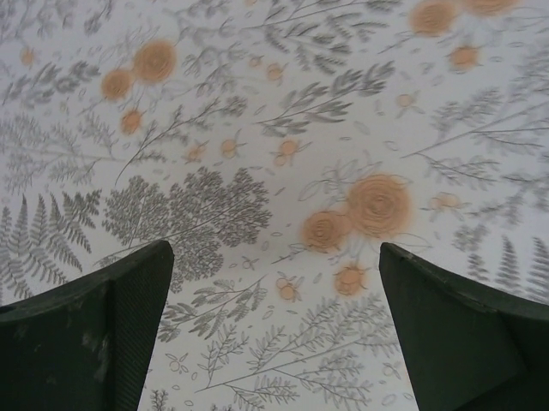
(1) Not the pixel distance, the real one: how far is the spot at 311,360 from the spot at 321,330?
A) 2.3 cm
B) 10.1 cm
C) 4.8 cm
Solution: A
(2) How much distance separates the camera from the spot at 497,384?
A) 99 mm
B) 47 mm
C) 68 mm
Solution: C
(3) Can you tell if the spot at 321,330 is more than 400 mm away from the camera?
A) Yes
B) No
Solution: B
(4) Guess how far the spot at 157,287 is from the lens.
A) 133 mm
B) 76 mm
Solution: A
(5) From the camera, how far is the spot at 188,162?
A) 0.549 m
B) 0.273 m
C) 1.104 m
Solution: B
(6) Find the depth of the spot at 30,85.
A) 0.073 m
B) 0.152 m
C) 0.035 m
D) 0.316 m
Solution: D
